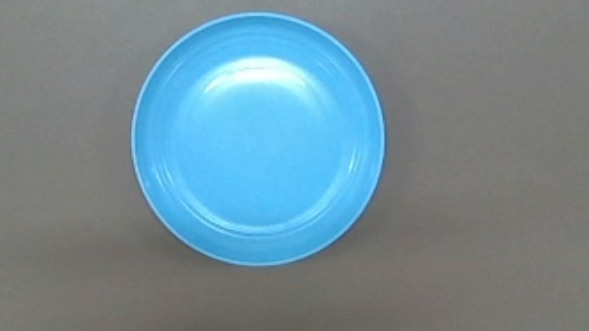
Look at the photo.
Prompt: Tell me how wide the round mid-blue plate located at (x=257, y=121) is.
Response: 196 millimetres.

